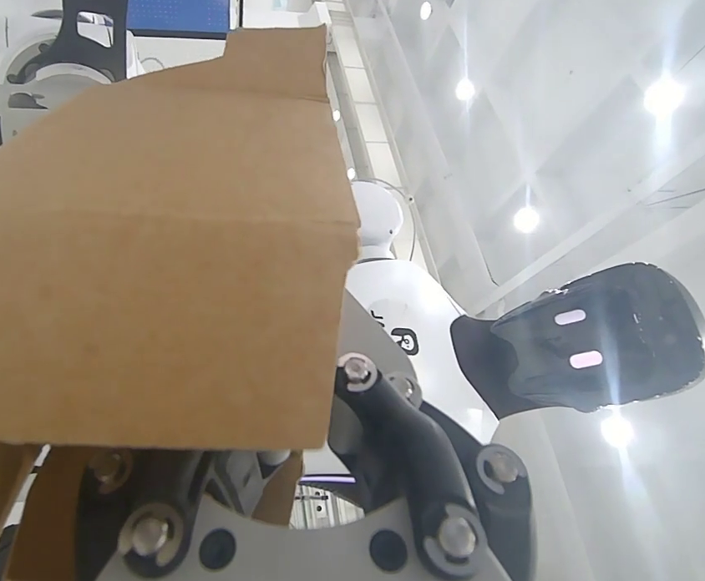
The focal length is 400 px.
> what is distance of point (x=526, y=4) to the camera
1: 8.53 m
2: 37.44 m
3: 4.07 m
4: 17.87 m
3
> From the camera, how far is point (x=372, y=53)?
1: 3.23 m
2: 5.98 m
2
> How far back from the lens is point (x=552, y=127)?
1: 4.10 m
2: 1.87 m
1
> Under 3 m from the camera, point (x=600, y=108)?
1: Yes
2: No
2
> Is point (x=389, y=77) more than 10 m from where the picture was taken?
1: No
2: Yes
1
